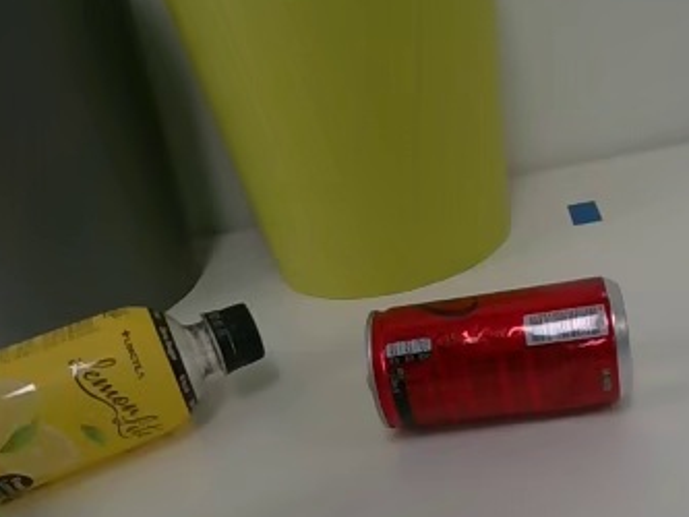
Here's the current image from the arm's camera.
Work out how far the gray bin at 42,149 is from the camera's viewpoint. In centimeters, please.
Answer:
Estimated at 44.6 centimeters.
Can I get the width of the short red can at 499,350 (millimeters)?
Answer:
Best guess: 54 millimeters.
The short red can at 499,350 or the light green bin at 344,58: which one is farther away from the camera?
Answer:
The light green bin is further.
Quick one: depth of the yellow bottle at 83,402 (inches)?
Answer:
Depth: 13.9 inches.
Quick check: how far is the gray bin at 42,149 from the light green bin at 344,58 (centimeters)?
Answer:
About 17.9 centimeters.
